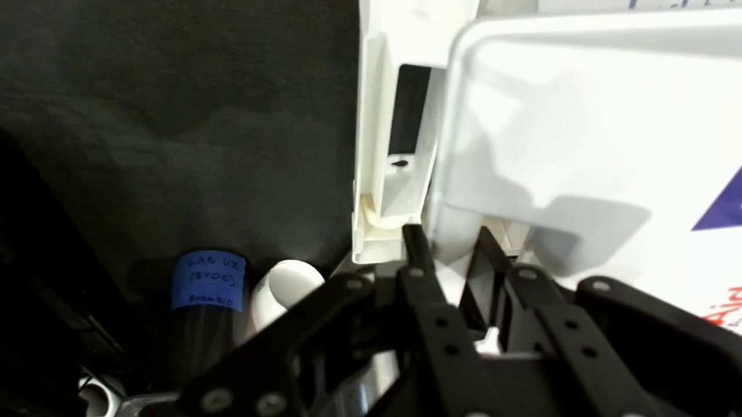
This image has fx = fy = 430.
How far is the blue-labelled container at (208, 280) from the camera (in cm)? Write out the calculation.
Real size ≈ 5.9 cm
Edges: (169, 317), (247, 322)
Apparent size = √((247 − 169)² + (322 − 317)²) = 78 px
Depth = focal length × real size / apparent size = 430 × 5.9 / 78 = 32.5 cm
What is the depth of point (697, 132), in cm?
10.7
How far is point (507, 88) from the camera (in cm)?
10.8
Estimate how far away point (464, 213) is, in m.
0.14
